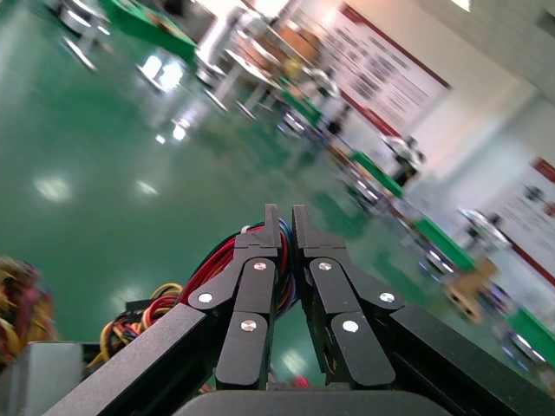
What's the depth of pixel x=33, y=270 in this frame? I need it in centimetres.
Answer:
41.1 centimetres.
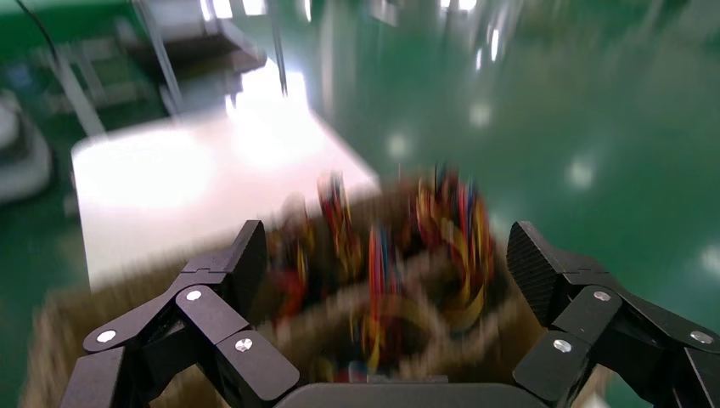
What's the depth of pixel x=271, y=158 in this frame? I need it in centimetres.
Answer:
77.1 centimetres.
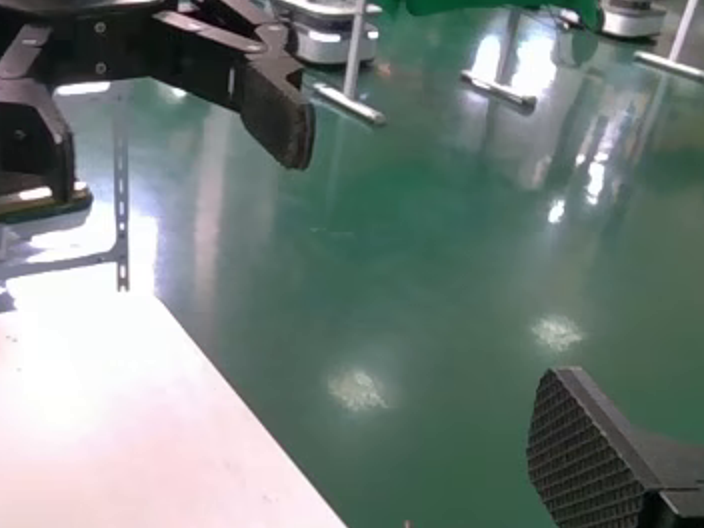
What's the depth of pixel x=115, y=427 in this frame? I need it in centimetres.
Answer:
79.4 centimetres.
